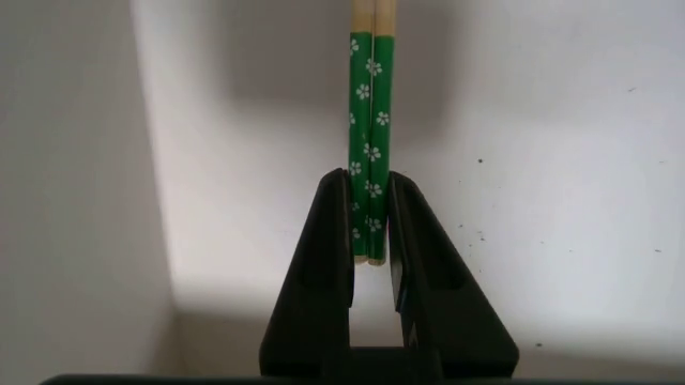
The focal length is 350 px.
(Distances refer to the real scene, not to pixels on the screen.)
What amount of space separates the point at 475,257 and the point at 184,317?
6.54 inches

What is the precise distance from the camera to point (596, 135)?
147 millimetres

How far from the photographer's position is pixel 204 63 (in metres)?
0.142

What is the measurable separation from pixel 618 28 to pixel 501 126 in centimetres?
5.2

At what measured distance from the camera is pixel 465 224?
0.166m

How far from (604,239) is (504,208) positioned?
0.172ft

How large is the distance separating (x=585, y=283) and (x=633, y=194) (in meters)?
0.051

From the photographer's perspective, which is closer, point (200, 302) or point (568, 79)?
point (568, 79)

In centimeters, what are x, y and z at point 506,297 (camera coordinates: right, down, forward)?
(8.7, 5.6, 18.4)

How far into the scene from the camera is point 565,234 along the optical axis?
0.167 m

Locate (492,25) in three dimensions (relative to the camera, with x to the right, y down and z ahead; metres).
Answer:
(0.058, -0.063, 0.132)

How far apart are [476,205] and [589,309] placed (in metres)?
0.092

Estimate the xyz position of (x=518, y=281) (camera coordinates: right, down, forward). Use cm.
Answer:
(9.1, 4.6, 17.9)

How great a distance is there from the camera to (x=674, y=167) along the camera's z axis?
5.96 inches

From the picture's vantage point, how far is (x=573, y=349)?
19.9 cm

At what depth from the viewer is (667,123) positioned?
144mm

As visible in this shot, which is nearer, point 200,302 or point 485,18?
point 485,18

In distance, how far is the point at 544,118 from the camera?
5.71 inches

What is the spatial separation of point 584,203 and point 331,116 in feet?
0.403

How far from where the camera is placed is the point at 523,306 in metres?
0.186

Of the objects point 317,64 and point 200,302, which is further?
point 200,302
